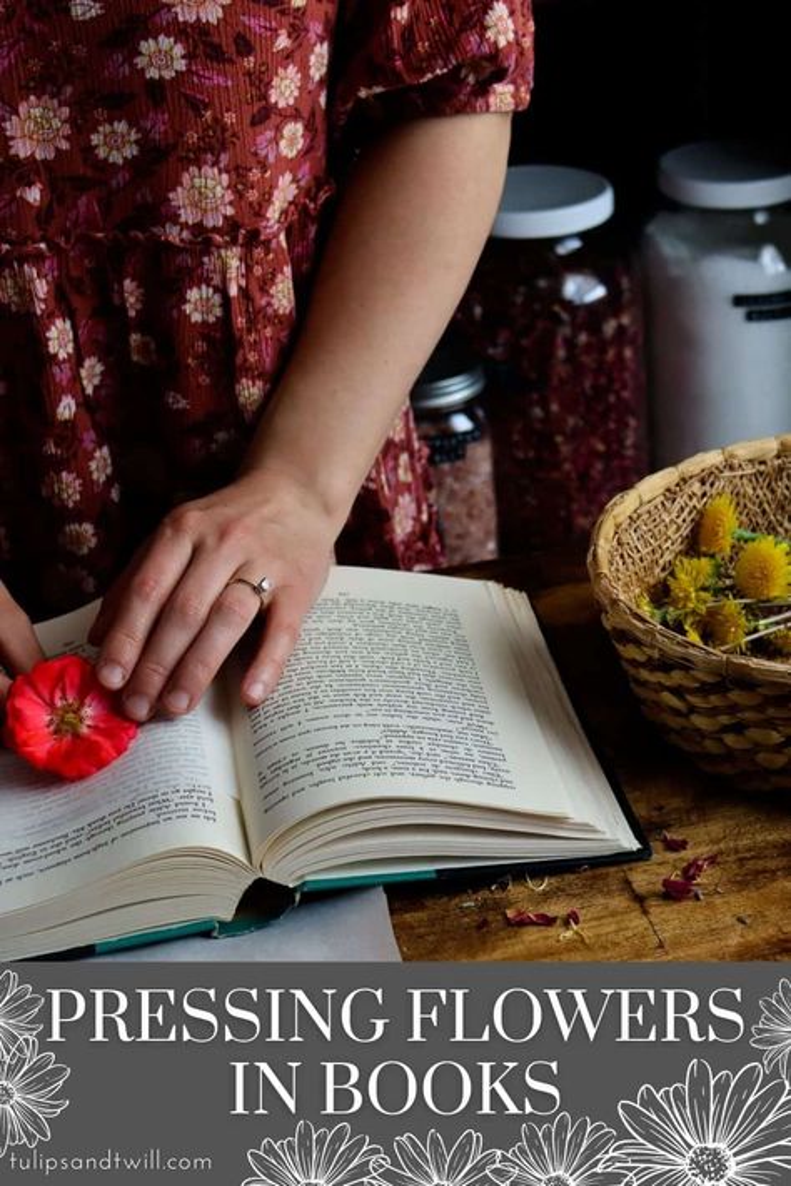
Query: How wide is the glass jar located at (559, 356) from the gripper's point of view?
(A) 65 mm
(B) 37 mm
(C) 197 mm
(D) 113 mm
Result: D
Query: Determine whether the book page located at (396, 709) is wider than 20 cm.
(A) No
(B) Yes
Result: A
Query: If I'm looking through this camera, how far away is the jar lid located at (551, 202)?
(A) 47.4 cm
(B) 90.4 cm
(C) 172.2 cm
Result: C
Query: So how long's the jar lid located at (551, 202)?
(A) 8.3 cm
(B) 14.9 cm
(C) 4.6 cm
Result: A
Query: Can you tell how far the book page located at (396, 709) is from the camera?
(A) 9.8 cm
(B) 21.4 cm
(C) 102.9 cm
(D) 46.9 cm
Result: C
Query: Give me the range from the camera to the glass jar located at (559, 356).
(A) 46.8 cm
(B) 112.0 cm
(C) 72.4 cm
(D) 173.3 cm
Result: D
